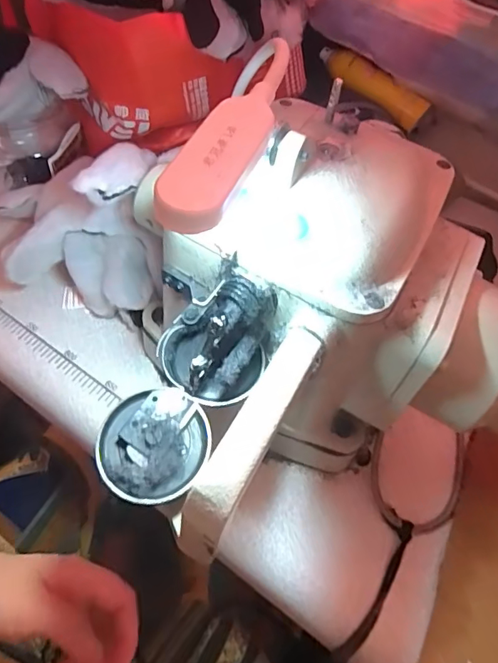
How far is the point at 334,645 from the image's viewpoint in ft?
1.243

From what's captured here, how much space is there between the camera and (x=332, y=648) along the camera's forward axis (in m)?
0.380

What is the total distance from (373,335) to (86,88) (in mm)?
350

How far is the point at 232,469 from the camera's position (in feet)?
0.696

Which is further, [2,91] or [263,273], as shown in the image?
[2,91]

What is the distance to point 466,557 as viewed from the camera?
1.297ft

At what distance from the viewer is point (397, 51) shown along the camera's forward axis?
0.496 m

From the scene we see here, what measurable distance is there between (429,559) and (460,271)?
0.729 ft

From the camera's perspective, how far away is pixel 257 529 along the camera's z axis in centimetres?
38.9

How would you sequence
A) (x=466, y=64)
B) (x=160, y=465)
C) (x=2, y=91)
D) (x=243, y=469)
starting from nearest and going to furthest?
(x=243, y=469)
(x=160, y=465)
(x=2, y=91)
(x=466, y=64)

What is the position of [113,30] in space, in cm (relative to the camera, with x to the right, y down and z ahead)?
(-11.4, -25.4, 34.5)

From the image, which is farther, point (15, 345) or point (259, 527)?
point (15, 345)

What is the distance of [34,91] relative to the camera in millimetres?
407

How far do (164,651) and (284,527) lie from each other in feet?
0.697

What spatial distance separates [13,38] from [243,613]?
585 mm

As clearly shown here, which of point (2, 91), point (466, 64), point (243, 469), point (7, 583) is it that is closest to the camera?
point (243, 469)

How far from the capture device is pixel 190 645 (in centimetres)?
50.5

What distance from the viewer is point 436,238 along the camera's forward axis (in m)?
0.300

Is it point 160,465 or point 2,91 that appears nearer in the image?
point 160,465

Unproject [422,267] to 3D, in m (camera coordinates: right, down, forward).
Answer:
(0.104, -0.042, 0.284)

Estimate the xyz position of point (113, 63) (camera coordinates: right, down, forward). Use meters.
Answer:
(-0.128, -0.253, 0.392)

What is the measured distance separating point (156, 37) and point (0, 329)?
30.5cm

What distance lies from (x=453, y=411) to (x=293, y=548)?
0.163 meters
